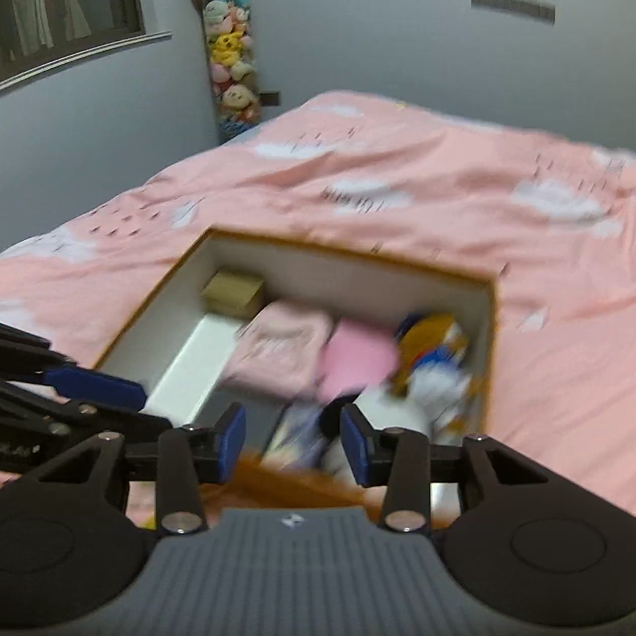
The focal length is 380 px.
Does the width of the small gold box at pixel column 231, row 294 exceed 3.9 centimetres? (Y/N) Y
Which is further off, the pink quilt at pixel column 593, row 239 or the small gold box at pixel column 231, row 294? The pink quilt
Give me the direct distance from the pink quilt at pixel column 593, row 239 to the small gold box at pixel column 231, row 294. Approx. 23.6 inches
